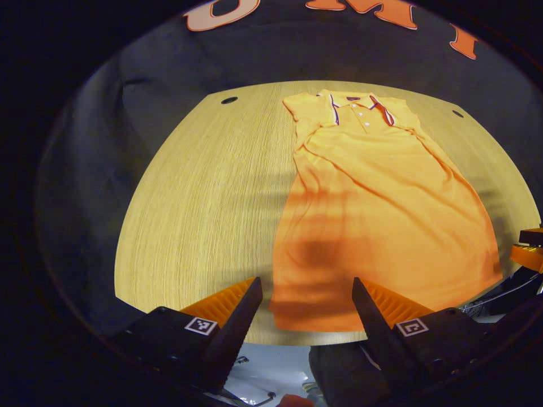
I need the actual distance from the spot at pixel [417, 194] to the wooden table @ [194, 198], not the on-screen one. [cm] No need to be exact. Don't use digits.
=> Thirty-five centimetres
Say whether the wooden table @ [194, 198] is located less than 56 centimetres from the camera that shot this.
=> Yes
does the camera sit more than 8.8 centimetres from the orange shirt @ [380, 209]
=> Yes
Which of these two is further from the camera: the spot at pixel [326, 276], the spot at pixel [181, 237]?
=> The spot at pixel [181, 237]
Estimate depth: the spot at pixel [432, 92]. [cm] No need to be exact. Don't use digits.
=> Thirty-eight centimetres
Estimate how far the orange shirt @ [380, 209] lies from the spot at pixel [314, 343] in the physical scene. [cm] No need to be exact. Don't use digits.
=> Twenty-one centimetres
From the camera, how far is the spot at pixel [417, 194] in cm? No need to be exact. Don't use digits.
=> Twenty centimetres
